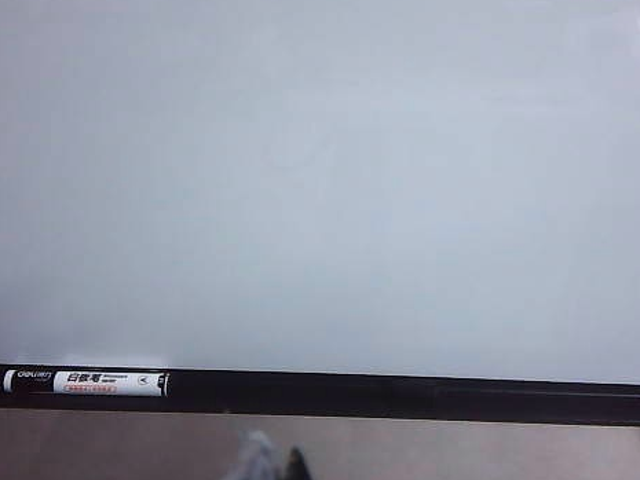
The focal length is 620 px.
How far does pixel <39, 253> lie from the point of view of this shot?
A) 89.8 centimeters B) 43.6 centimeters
B) 43.6 centimeters
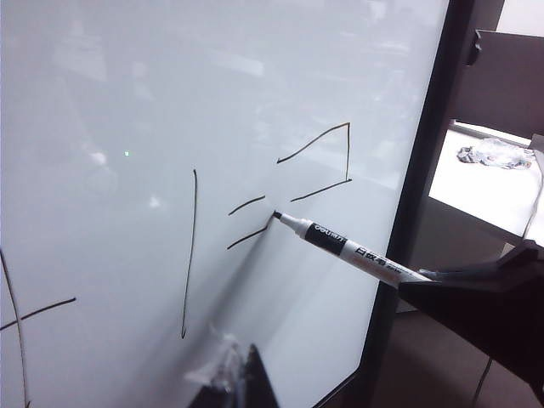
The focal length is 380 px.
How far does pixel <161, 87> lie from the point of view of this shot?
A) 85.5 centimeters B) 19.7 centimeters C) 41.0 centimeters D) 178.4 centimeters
B) 19.7 centimeters
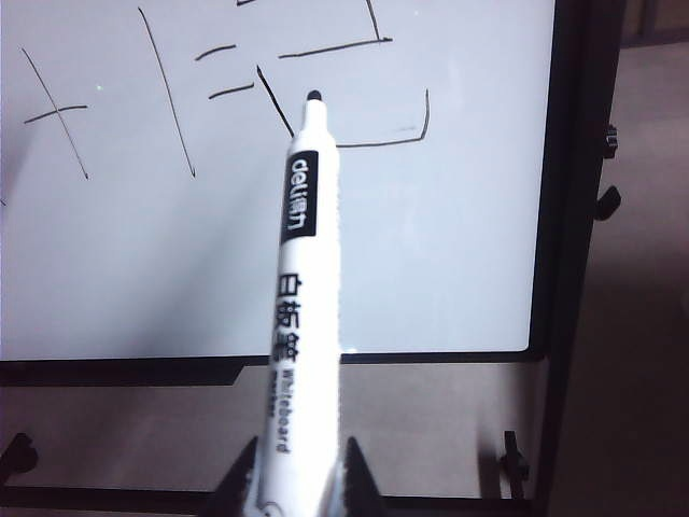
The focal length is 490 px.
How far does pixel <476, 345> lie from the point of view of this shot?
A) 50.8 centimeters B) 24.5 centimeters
A) 50.8 centimeters
